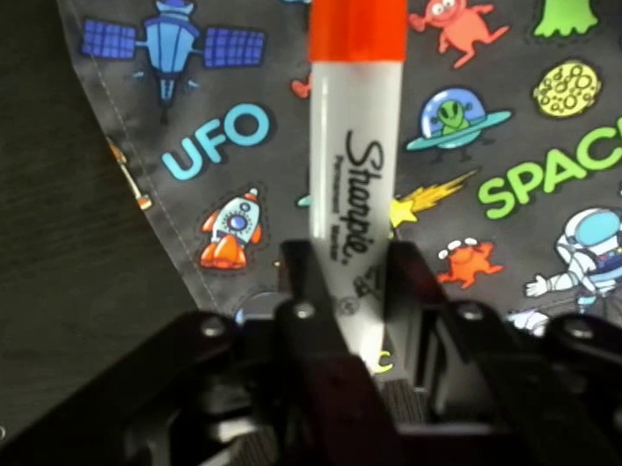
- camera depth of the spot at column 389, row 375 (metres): 0.33
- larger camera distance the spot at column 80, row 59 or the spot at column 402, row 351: spot at column 80, row 59
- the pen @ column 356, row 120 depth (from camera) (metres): 0.16
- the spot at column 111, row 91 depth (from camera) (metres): 0.24
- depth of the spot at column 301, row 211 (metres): 0.28
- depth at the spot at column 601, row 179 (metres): 0.28
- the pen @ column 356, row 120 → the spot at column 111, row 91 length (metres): 0.13
